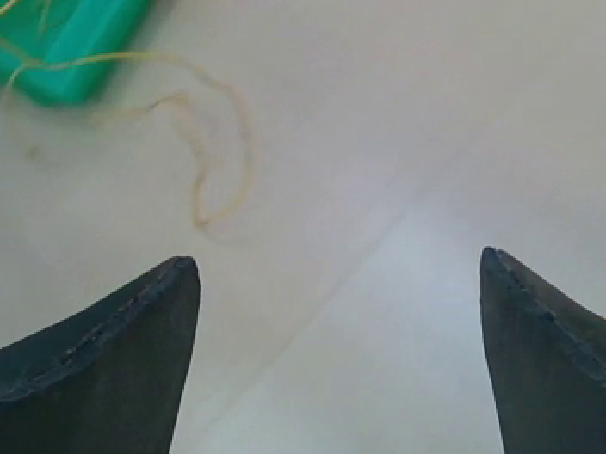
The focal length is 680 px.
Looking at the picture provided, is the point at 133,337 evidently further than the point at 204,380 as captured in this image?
No

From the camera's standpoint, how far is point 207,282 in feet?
1.223

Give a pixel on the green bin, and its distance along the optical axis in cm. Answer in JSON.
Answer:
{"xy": [14, 4], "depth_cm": 54.9}

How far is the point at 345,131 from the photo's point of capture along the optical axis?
1.212ft

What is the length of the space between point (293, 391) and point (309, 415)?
0.047ft

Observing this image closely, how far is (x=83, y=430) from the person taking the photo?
9.2 cm

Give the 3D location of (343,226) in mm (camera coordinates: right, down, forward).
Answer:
(21, -1, 346)

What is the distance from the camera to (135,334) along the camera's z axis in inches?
4.33

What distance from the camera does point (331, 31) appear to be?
0.405 metres

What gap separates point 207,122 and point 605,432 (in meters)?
0.372

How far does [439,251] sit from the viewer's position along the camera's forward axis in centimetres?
31.4

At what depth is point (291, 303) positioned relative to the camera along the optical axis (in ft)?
1.123

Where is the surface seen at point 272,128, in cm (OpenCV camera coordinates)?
(-1.7, -5.8, 39.6)

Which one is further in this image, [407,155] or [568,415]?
[407,155]

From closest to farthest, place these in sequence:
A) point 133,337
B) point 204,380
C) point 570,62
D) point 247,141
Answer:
point 133,337 < point 570,62 < point 204,380 < point 247,141

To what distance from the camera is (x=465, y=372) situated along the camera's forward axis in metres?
0.287

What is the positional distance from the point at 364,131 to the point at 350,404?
0.467 feet

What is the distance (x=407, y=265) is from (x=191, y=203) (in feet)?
0.469
